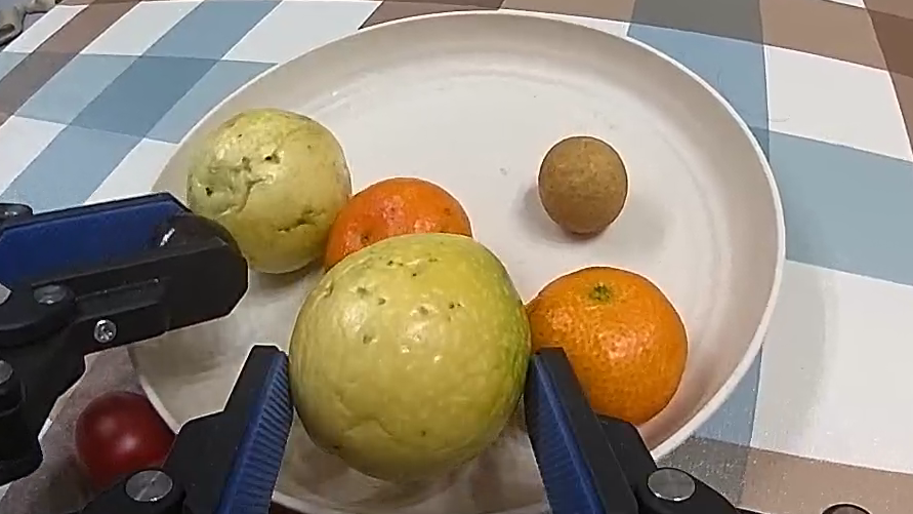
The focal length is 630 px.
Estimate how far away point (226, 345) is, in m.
0.180
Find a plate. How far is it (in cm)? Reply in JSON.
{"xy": [460, 102], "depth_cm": 24.0}
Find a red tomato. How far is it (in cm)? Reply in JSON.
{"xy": [124, 435], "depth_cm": 14.0}
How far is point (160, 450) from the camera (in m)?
0.142
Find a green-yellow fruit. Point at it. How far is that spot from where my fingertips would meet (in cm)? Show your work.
Where the fingertips would meet: pixel (412, 386), depth: about 12.9 cm
Green-yellow fruit: pixel (409, 352), depth: about 10.6 cm
Ahead = object depth - fingertip depth = 10.6 - 12.9 = -2.3 cm
Right of the fingertips: about -0.1 cm
Down from the fingertips: about -1.3 cm
Total distance = sqrt(ahead^2 + right^2 + down^2) = sqrt((-2.3)^2 + (-0.1)^2 + (-1.3)^2) = 2.6 cm
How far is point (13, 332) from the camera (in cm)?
9.4
